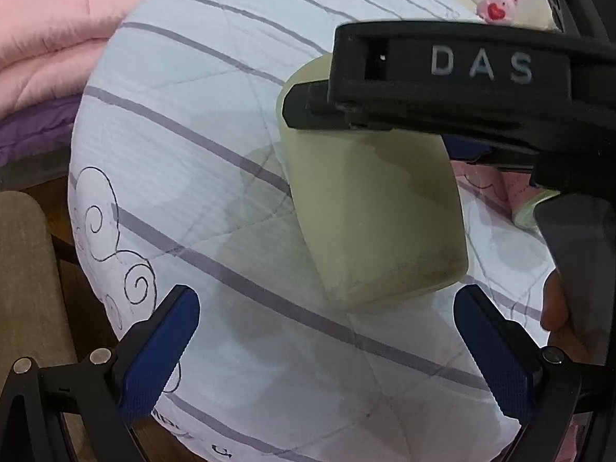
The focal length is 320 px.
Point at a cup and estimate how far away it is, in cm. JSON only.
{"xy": [373, 214], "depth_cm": 11.9}
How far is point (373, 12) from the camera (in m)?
0.296
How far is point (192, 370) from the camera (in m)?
0.116
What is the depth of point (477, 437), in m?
0.130
